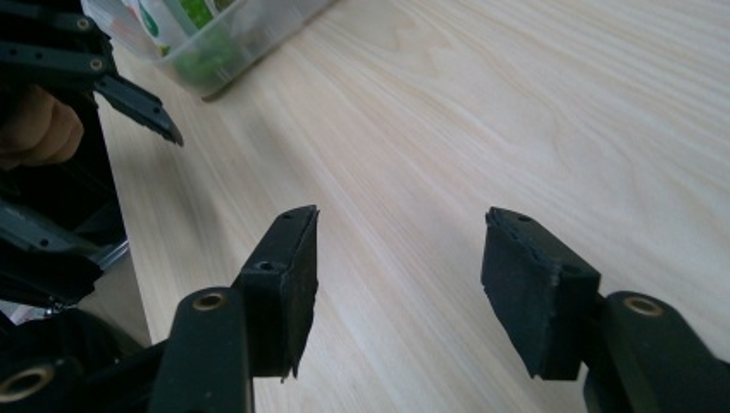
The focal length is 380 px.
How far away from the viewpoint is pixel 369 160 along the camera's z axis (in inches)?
8.77

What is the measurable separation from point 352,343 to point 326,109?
0.512 ft

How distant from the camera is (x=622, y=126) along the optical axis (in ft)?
0.57

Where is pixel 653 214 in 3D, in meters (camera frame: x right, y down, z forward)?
(0.119, 0.003, 0.154)

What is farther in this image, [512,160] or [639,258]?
[512,160]

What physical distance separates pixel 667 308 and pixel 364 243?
144mm

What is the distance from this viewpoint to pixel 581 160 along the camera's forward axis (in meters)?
0.17

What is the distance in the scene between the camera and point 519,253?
0.08 m

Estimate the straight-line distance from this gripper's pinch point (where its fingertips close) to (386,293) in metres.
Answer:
0.08

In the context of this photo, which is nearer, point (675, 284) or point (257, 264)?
point (257, 264)

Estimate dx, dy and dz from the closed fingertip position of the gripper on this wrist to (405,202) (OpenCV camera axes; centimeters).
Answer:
(1.3, -0.9, 8.8)

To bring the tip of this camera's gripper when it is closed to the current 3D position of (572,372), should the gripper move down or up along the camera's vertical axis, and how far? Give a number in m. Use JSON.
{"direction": "down", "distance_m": 0.027}

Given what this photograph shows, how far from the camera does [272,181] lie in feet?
0.81

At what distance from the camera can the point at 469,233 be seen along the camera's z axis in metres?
0.18

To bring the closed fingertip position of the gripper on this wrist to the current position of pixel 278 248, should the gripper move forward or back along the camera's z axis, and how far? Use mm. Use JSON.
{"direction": "back", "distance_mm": 32}

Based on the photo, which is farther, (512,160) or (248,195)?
(248,195)

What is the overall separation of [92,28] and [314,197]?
5.48 inches

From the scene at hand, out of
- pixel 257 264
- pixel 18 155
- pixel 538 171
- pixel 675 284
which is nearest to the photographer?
pixel 257 264

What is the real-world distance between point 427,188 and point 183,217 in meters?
0.17

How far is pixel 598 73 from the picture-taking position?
7.57 inches

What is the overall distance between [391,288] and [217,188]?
15.1 cm

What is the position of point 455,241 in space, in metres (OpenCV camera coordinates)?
(0.044, 0.017, 0.180)

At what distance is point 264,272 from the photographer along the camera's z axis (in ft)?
0.23

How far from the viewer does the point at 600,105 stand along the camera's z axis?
184 millimetres

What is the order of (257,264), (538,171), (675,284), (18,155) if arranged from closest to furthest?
(257,264), (675,284), (538,171), (18,155)

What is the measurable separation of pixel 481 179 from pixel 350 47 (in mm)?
154

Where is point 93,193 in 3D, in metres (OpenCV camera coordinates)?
(-0.786, -0.038, 1.079)
